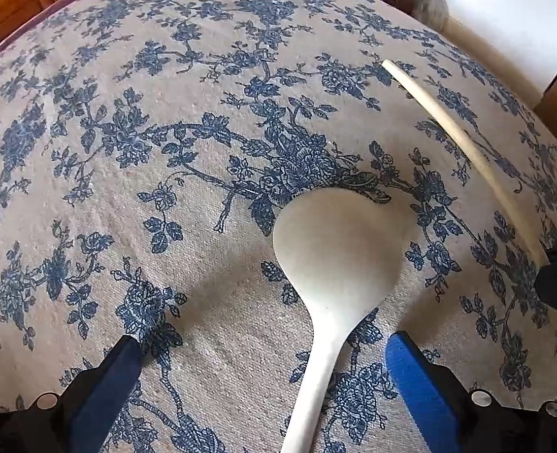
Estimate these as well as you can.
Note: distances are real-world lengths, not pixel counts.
The direct distance between the point at (369, 415) and the point at (212, 118) works out to 165 mm.
The distance between the lens and the point at (407, 248) is 131 mm.
The segment joining the point at (315, 388) and the point at (407, 248) has a length of 74 mm.
Of the point at (212, 118) and the point at (291, 451), the one farther from the camera is the point at (212, 118).
The point at (278, 284) sits 123 mm from the camera.
